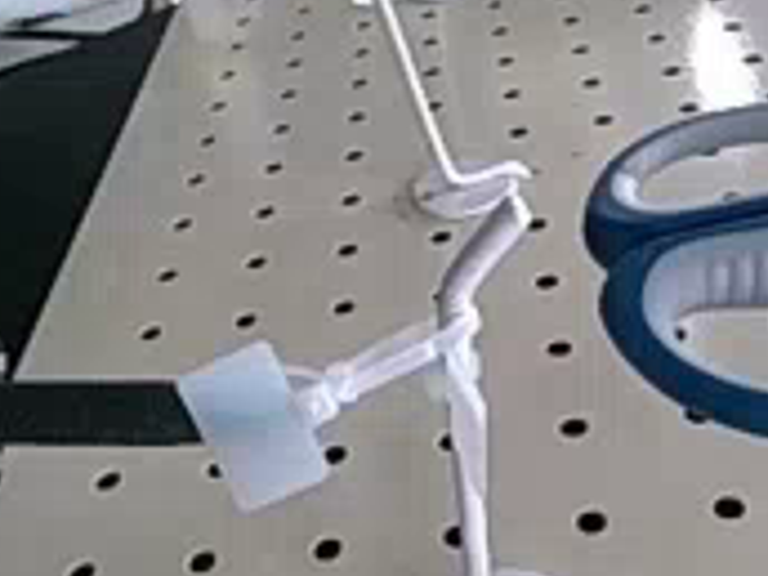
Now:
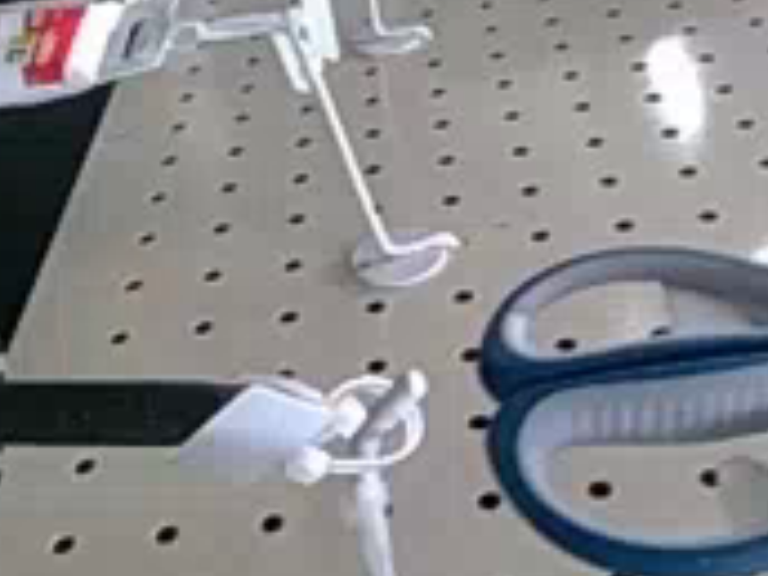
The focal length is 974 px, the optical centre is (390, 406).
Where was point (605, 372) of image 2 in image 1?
[740, 221]
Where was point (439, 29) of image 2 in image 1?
out of view
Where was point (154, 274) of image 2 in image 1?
[204, 213]
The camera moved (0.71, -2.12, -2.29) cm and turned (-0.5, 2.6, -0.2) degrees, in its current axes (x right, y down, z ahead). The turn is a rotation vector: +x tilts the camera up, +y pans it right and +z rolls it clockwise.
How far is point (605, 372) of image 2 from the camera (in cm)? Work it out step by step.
Match in image 1: (740, 221)
Lens distortion: small
Without the rotation = (740, 221) rotated by (0.5, -2.6, 0.2) degrees = (692, 216)
Parallax in y = 216 - 372 = -156 px
Pixels from centre = 216 - 406 = -190 px
Depth = (focal length * move down - pixels from centre * move ahead) / parallax = (974 * (-2.12) - (-190) * (-2.29)) / (-156) = (-2064.88 - 435.1) / (-156) = -2499.98 / (-156) = 16.0 cm
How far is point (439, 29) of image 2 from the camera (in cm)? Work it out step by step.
Match in image 1: out of view, so can't triangulate
Depth by eye ~ 47.0 cm
